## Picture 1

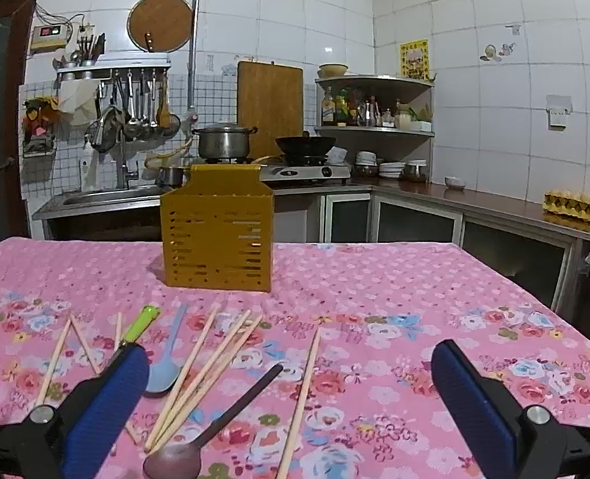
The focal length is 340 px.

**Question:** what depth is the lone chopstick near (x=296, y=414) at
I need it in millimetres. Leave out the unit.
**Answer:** 238

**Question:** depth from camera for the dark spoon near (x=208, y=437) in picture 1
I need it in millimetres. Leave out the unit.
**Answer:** 207

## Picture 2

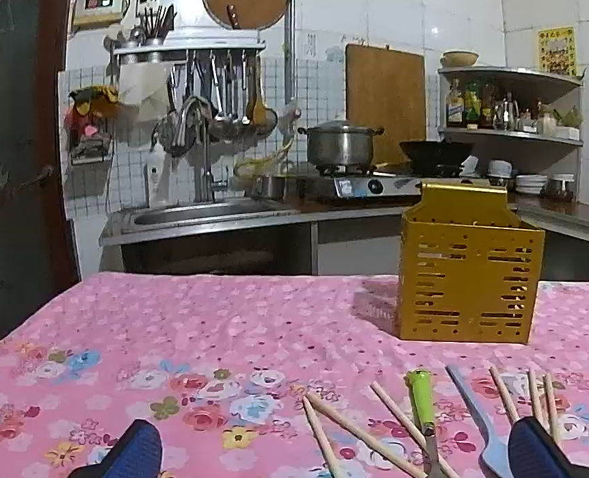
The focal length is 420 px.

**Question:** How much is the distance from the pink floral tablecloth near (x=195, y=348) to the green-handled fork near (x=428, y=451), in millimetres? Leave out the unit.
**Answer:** 265

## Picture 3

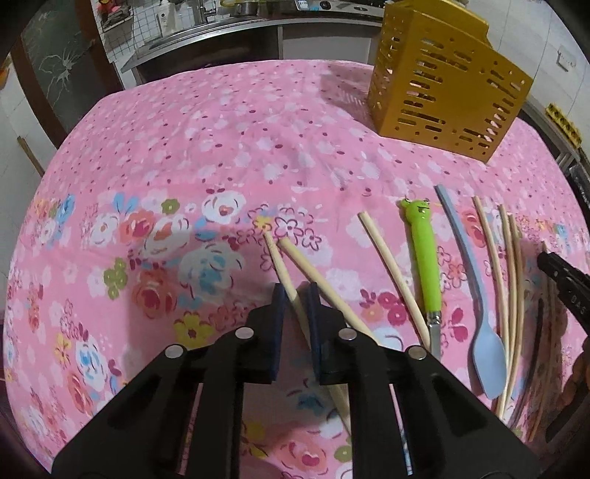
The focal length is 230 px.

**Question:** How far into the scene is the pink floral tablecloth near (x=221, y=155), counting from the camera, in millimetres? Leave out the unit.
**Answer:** 176

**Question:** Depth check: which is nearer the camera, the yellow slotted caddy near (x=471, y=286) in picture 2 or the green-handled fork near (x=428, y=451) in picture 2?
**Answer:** green-handled fork

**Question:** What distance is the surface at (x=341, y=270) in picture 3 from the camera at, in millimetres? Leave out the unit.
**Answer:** 133

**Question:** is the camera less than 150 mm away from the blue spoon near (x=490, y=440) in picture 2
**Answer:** No.

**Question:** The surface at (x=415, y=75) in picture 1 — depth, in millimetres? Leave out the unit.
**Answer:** 1973

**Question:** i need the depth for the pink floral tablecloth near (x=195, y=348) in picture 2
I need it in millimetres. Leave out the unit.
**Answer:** 427

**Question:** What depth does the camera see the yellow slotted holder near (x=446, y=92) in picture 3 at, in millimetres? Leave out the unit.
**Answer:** 136

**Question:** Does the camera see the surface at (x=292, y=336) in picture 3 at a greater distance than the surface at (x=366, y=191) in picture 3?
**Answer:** No.

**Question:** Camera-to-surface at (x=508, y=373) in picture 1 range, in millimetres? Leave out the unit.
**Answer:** 275

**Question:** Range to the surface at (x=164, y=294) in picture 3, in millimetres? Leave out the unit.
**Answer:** 122

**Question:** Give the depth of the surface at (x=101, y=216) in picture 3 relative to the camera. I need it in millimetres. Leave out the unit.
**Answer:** 147

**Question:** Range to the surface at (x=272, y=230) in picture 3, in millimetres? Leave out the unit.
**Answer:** 145

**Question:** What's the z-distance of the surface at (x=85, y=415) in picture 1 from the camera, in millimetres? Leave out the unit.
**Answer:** 63

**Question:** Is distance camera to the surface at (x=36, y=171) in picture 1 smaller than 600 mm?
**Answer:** No.

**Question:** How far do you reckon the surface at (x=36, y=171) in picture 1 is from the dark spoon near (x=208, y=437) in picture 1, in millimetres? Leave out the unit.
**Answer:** 1758

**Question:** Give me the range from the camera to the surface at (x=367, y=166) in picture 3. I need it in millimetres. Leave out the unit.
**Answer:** 172

